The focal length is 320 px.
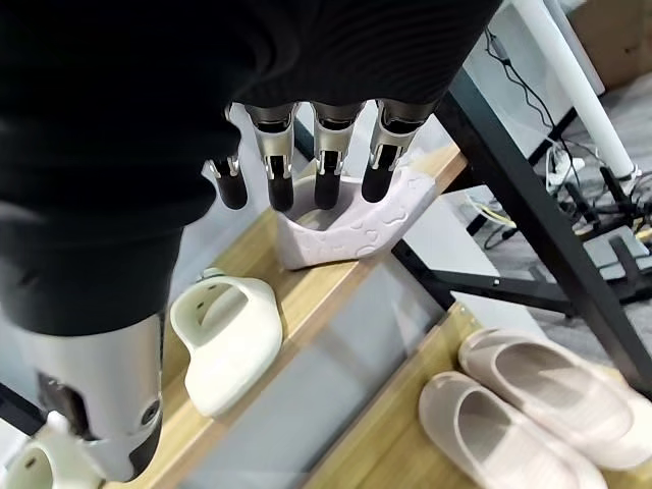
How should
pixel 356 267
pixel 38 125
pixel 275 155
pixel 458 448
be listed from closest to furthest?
pixel 38 125
pixel 275 155
pixel 356 267
pixel 458 448

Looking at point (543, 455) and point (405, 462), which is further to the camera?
point (405, 462)

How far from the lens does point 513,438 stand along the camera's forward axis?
0.337m

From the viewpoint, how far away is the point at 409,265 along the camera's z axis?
1.651 feet

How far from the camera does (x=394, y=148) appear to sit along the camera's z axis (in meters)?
0.141

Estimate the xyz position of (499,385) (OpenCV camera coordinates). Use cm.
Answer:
(21.6, 14.3, 37.0)

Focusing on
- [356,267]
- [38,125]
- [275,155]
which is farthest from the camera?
[356,267]

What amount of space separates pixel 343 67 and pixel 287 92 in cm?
1.5

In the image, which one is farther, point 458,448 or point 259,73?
point 458,448

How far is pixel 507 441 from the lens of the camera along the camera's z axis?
33.8 cm

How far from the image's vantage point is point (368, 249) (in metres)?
0.235

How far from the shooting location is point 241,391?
0.205 metres

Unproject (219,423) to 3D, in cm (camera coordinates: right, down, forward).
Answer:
(-6.0, 10.7, 21.2)

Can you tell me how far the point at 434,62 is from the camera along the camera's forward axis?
2.94 inches

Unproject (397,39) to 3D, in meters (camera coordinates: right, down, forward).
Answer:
(0.018, -0.045, 0.066)

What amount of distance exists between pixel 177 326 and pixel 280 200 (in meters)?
0.155

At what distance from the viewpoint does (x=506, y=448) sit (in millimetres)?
335

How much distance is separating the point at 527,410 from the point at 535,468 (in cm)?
5.6

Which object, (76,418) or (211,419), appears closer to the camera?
(76,418)

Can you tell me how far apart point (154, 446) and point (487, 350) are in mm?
419

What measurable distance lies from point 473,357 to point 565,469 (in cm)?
14.6

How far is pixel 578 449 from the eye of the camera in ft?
0.986

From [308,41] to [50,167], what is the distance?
0.165 ft
